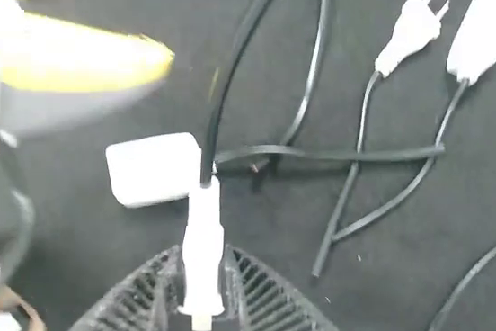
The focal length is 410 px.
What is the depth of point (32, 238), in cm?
23.8
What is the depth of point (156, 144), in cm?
22.1
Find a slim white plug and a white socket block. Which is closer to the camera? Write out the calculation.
Slim white plug: pixel (204, 237), depth ≈ 13.0 cm
White socket block: pixel (154, 167), depth ≈ 22.0 cm
Compare the depths: 13.0 < 22.0
Closer: slim white plug
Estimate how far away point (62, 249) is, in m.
0.237
